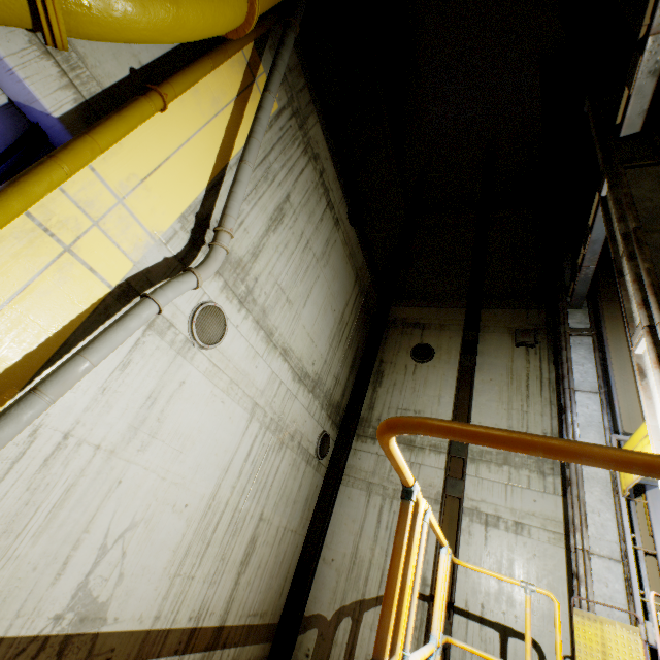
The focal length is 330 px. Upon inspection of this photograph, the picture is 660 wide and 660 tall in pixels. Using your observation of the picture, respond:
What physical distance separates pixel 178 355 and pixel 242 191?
282cm

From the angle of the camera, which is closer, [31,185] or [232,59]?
[31,185]

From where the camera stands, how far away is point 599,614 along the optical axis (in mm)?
4949

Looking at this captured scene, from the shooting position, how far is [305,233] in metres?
8.38

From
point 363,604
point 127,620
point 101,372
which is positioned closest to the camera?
point 101,372

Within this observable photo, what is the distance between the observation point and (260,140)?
18.5 ft

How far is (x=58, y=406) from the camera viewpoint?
12.4 ft

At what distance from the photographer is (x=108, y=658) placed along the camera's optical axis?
4.45 meters

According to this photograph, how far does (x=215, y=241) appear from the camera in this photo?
5062 mm

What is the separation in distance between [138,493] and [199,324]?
2.60m

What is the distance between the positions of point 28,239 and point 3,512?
112 inches

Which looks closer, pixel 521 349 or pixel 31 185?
pixel 31 185

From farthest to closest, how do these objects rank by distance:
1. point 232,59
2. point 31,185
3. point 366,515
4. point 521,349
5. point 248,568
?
point 521,349 > point 366,515 > point 248,568 > point 232,59 > point 31,185

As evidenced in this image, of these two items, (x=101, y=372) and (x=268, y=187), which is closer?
(x=101, y=372)

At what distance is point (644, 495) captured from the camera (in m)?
5.37

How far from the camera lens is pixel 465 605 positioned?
7.39 metres

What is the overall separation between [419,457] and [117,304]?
862cm

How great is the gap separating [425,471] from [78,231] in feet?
31.0

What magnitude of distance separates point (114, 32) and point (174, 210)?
2055mm

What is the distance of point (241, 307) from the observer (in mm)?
6418

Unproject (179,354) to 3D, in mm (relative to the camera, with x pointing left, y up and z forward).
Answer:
(2369, -383, 5211)

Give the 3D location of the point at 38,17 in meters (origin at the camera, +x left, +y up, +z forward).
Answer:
(2.68, 2.87, 3.03)

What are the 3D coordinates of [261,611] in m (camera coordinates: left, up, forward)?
(1.56, -6.37, 7.48)
